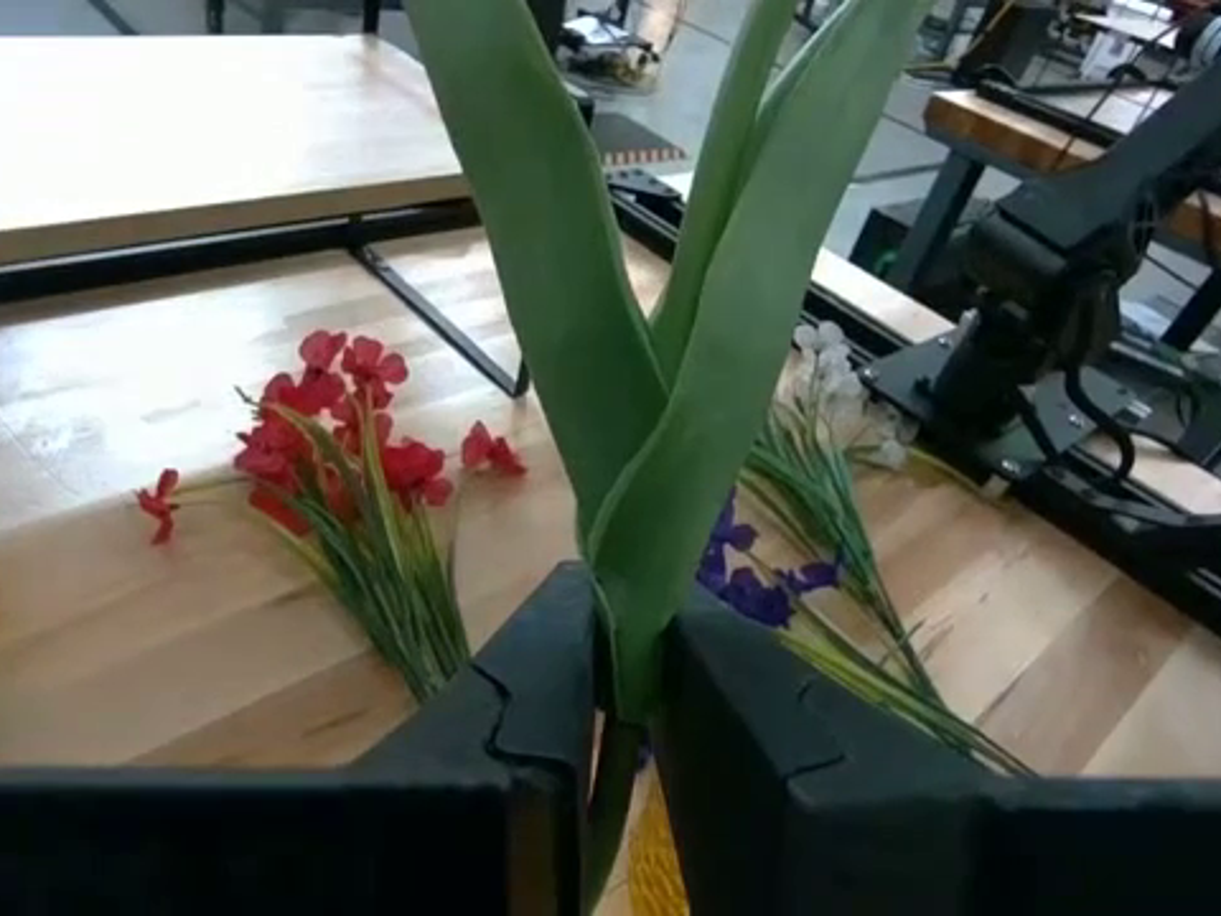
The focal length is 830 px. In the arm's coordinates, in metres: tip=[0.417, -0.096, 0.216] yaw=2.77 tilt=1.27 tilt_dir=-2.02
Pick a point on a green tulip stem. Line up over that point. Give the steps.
Green tulip stem: at (713, 382)
Where the gripper would land: (628, 607)
Gap right in the image ≈ 0.002 m
Gap up in the image ≈ 0.009 m
Image right, in the arm's axes = (cos(yaw), sin(yaw)) = (cos(2.77), sin(2.77)) = (-0.932, 0.363)
Image up, in the arm's axes = (-sin(yaw), cos(yaw)) = (-0.363, -0.932)
Move = gap right × image right + gap up × image up = 0.002 × (-0.932, 0.363) + 0.009 × (-0.363, -0.932) = (-0.005, -0.008) m
New position = tip + move = (0.417, -0.096) + (-0.005, -0.008) = (0.412, -0.104) m
Distance to move = √((-0.005)² + (-0.008)²) = 0.009 m
Lined up already (within 0.02 m)? 0.009 < 0.02, so yes
